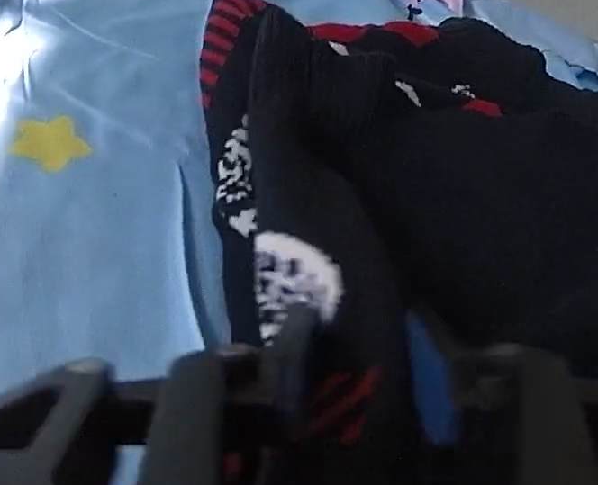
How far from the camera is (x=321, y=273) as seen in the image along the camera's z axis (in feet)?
0.521

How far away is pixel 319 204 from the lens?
0.180 m

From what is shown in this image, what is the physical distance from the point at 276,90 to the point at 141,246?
0.228 feet

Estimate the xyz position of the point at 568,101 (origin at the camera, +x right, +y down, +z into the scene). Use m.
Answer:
(0.135, -0.070, 0.313)

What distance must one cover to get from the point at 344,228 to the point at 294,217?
1.3 cm

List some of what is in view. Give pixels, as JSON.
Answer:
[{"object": "dark knit sweater", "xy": [577, 195]}]

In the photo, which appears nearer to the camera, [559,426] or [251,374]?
[559,426]

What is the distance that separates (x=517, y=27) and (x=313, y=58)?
22.3 centimetres

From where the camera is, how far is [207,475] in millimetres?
70

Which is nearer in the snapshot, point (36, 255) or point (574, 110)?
point (36, 255)

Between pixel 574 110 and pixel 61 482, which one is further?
pixel 574 110

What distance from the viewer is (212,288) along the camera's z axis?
210 millimetres

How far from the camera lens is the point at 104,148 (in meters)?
0.228

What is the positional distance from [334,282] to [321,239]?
0.052 ft

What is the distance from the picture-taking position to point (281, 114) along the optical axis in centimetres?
21.6

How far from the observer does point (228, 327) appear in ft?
0.663

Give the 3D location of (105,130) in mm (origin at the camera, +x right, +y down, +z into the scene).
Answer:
(-70, -39, 232)

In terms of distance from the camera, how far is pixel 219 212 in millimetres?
213
